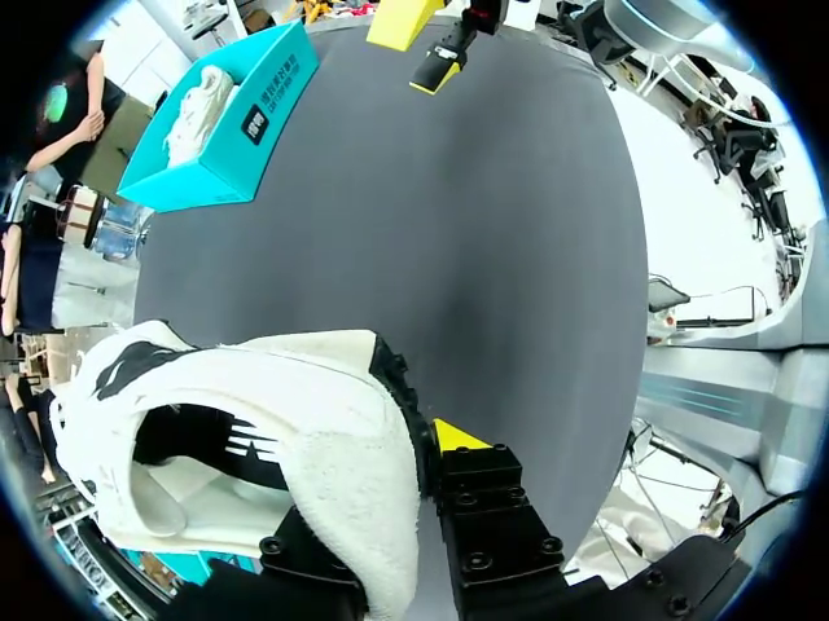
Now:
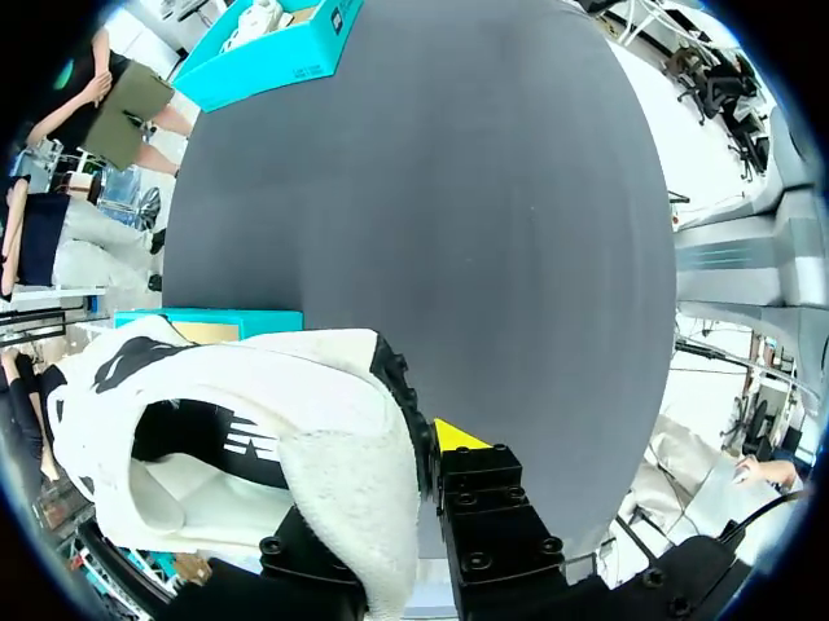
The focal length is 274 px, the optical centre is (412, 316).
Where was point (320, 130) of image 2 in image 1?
[234, 281]
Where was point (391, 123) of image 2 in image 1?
[294, 287]
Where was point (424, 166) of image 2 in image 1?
hidden
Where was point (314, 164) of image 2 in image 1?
[228, 324]
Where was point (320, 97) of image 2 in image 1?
[239, 233]
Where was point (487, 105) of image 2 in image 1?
[407, 260]
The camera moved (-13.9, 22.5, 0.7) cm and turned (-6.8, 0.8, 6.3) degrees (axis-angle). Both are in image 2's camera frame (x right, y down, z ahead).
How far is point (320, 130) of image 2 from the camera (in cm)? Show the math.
Match in image 1: (234, 281)
Lens distortion: too large to triangulate
Estimated depth ≈ 33.3 cm
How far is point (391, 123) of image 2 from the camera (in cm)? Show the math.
Match in image 1: (294, 287)
Lens distortion: too large to triangulate
Estimated depth ≈ 33.1 cm
